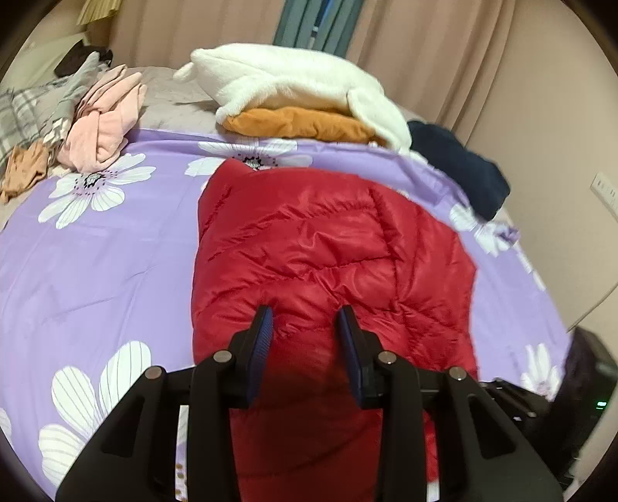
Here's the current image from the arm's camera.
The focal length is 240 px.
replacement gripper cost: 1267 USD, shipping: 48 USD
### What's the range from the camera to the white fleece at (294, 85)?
The camera is 37.9 cm from the white fleece at (294, 85).

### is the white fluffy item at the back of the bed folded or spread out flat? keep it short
folded up

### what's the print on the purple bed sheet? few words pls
large white flowers

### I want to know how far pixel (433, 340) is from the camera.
13.2 cm from the camera.

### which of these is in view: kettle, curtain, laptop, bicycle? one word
curtain

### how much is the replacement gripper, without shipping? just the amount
1267 USD

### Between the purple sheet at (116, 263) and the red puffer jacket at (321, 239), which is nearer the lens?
Going with the red puffer jacket.

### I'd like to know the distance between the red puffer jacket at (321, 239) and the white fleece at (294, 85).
That's roughly 40.4 cm.

